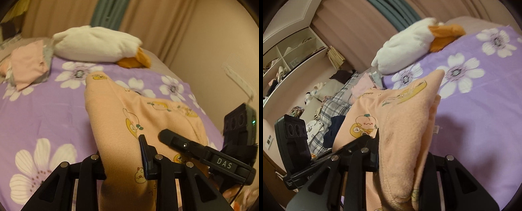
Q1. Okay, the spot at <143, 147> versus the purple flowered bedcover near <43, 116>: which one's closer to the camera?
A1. The spot at <143, 147> is nearer.

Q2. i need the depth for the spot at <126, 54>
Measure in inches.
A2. Close to 19.1in.

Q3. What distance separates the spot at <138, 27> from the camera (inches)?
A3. I'd estimate 39.4in.

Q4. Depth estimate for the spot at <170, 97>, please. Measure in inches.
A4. Estimated at 22.9in.

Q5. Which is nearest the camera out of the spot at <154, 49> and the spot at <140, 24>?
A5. The spot at <140, 24> is closer.

